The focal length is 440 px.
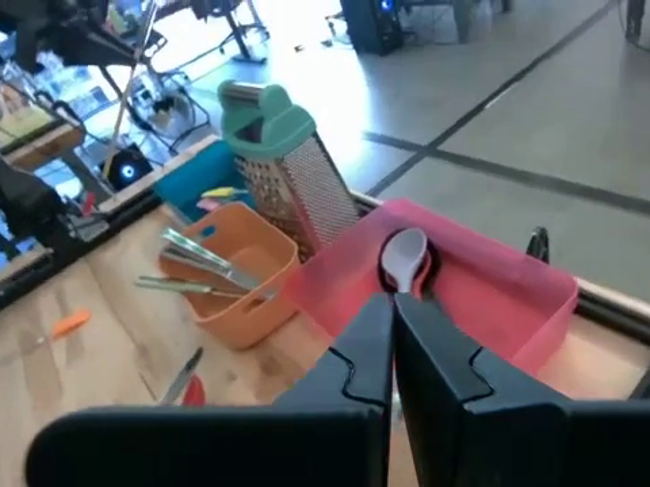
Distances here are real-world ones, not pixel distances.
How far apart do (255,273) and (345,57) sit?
3674mm

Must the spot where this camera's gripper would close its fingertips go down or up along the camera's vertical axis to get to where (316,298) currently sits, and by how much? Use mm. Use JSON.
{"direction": "down", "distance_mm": 48}

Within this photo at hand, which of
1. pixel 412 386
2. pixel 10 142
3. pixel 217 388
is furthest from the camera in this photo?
pixel 10 142

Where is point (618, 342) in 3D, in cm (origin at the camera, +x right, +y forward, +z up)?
(26.4, 37.6, -9.0)

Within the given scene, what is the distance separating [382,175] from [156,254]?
65.47 inches

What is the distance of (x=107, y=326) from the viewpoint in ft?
2.221

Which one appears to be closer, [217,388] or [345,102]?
[217,388]

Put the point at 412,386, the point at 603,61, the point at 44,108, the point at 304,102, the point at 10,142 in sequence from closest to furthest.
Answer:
1. the point at 412,386
2. the point at 10,142
3. the point at 44,108
4. the point at 603,61
5. the point at 304,102

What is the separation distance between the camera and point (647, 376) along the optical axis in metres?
0.332

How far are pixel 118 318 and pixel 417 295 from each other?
47.0 cm

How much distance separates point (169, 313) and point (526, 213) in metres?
1.505

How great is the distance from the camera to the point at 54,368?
645mm

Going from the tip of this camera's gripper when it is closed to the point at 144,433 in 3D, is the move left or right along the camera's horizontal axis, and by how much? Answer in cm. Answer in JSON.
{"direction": "left", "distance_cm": 3.3}

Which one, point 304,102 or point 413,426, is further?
point 304,102

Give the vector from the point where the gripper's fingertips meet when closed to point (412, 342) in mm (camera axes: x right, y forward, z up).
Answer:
(-2, -24, -1)

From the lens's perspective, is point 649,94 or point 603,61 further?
point 603,61

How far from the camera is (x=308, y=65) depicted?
13.418 feet

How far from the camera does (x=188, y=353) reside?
0.572 metres

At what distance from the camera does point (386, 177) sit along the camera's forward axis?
88.95 inches

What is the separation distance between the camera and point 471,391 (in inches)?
2.40

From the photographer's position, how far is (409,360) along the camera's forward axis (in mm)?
87

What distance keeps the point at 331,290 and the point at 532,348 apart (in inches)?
9.97

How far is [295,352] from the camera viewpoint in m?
0.510

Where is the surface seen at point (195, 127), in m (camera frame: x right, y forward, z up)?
(-1.035, 3.635, 0.936)

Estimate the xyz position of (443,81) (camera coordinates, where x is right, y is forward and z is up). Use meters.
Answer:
(0.786, 2.855, 1.070)

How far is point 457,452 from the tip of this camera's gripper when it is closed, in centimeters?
4.6

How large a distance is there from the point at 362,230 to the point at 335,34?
4229 millimetres
